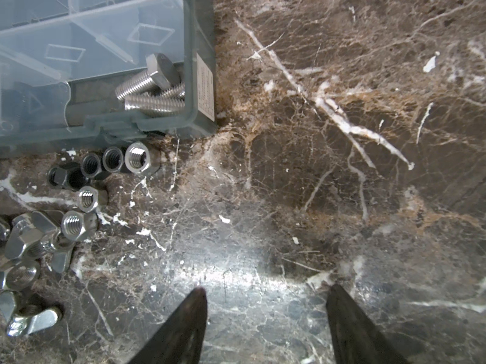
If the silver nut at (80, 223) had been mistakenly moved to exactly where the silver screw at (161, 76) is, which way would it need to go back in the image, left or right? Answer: left
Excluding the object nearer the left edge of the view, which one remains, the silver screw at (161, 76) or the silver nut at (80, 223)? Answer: the silver screw
